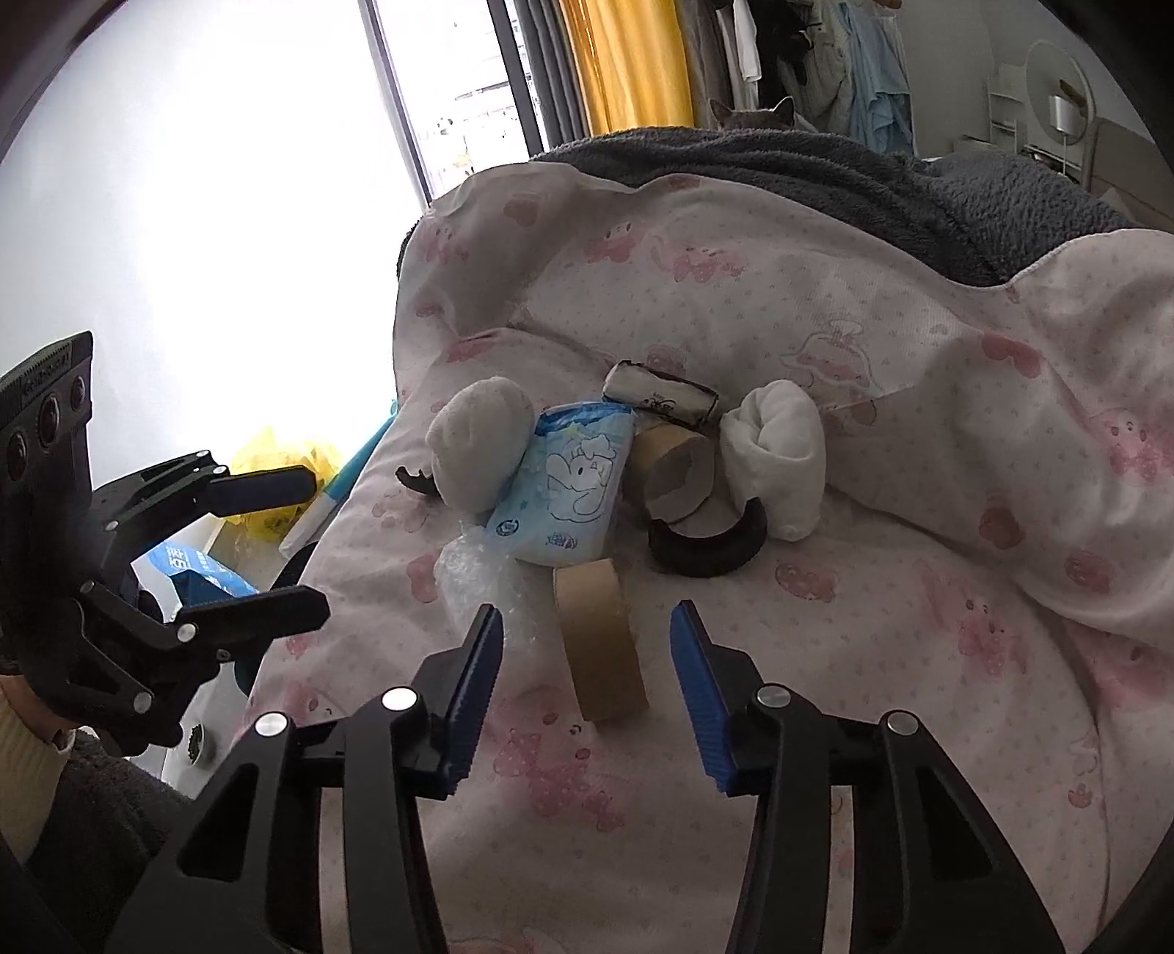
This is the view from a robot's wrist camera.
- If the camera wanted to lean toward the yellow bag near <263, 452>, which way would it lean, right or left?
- left
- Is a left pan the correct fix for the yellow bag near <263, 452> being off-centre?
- yes
